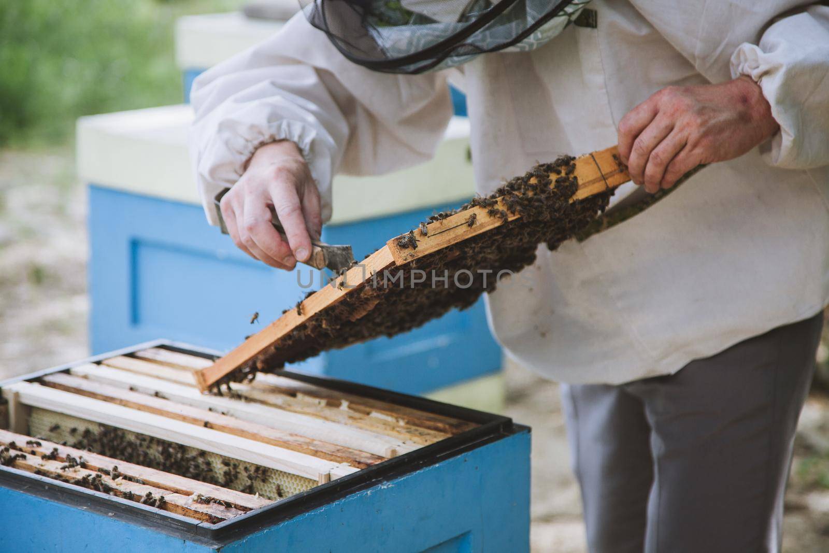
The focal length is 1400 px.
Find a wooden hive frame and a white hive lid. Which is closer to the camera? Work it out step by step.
Wooden hive frame: at (395, 255), depth: about 105.1 cm
White hive lid: at (172, 178), depth: about 189.1 cm
Compare the depths: 105.1 < 189.1
Closer: wooden hive frame
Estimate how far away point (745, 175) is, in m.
1.25
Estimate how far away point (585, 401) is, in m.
1.43
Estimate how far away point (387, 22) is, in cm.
121.1
